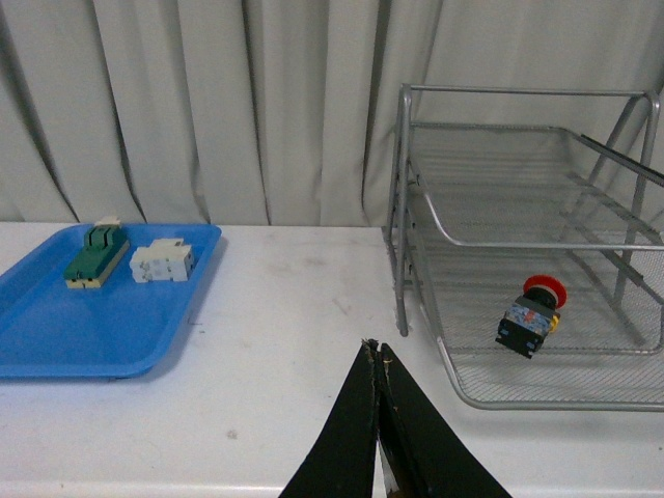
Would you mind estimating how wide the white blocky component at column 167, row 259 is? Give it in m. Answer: 0.084 m
